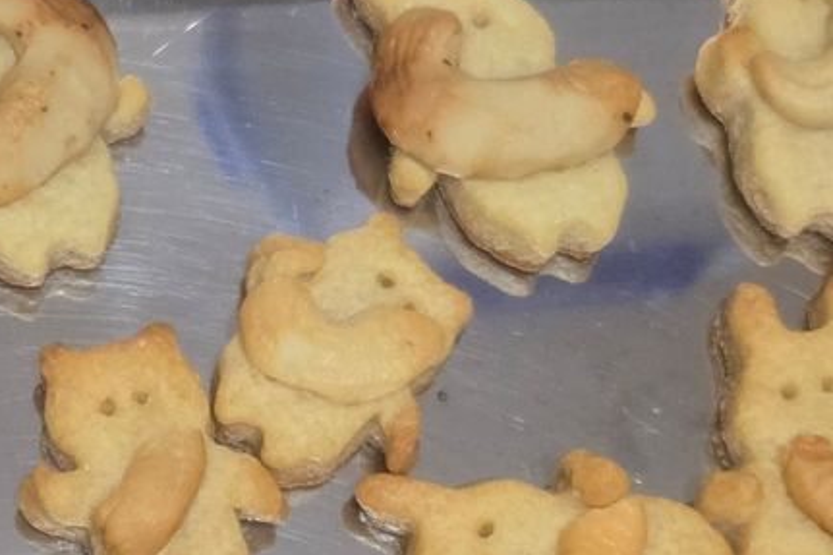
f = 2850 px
Tell me the actual length of the cashew nut at pixel column 495, row 109. I need it in cm.
3.5 cm.
Where along the depth axis is the cashew nut at pixel column 495, row 109, counting from the camera (cm)?
35.0 cm.
